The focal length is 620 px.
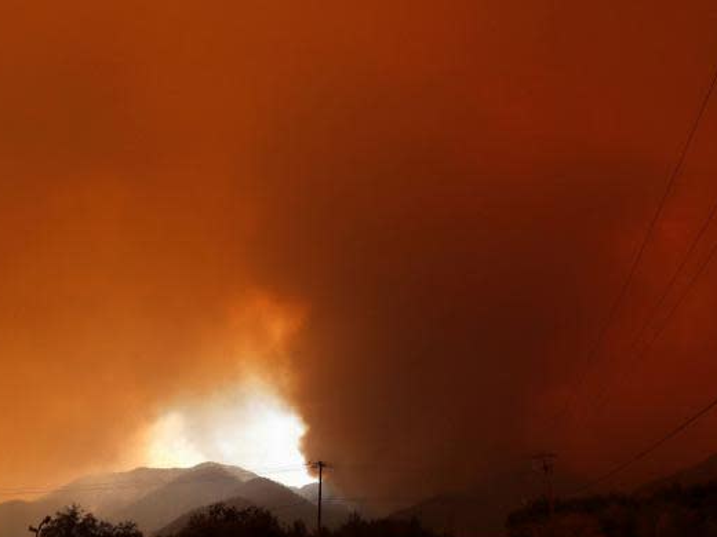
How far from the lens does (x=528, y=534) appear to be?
73.7 meters

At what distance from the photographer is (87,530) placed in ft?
260

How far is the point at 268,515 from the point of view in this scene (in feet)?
138

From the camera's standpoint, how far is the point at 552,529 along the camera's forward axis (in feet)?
176

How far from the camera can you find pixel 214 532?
114 ft
